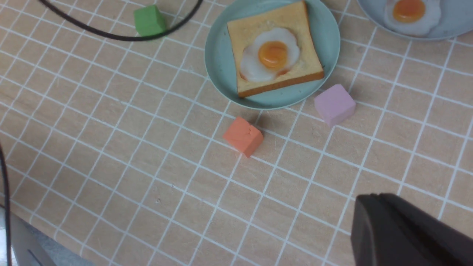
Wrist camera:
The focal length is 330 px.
| the pink cube width estimate | 4.2 cm |
